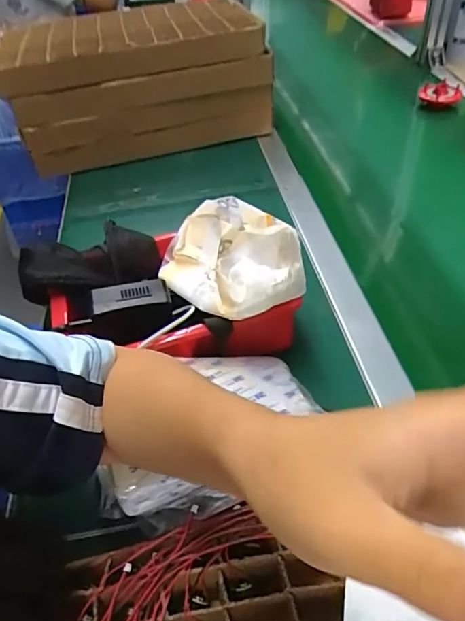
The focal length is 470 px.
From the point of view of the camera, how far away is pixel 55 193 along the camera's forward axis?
149.8 centimetres

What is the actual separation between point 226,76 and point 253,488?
814 mm

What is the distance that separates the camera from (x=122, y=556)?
33.2 centimetres

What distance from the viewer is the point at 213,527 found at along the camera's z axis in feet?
1.09

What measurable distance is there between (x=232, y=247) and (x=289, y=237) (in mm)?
56

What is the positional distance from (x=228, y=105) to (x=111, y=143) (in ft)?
0.72

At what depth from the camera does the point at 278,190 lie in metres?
0.75

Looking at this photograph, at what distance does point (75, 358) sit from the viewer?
30.0cm

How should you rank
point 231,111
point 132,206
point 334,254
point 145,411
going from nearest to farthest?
point 145,411
point 334,254
point 132,206
point 231,111

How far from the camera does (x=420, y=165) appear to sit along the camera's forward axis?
101.3 cm

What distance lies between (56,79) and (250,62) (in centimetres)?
31.9

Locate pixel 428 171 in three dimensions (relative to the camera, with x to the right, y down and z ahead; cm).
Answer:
(40.5, -28.6, 98.7)

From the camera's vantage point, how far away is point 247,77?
834 mm

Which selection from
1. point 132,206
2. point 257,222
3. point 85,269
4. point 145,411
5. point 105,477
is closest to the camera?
point 145,411

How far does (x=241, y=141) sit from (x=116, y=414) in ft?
2.33

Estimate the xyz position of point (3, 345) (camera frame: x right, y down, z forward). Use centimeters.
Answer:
(-13.2, 2.0, 27.2)

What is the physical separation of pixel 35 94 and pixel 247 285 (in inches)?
22.76

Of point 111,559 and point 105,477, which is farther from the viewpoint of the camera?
point 105,477

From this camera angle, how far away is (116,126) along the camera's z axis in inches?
32.83

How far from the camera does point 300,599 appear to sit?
12.15 inches

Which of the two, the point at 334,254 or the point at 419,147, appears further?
the point at 419,147

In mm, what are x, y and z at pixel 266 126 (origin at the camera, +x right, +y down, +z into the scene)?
(63, -335, 879)

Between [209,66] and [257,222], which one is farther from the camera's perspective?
[209,66]
